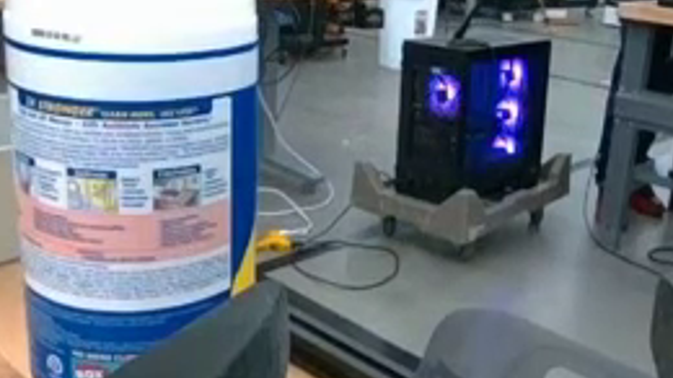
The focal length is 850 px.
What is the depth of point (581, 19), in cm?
494.8
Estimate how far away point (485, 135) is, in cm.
223.7
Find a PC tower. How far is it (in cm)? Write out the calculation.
Location: (472, 84)
Edges: (473, 42), (473, 187)
Size in pixels = 187 - 42 = 145 px
Physical size ≈ 39.2 cm
Depth = focal length · physical size / size in pixels = 850 · 39.2 / 145 = 229.8 cm
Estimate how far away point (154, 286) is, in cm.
36.8
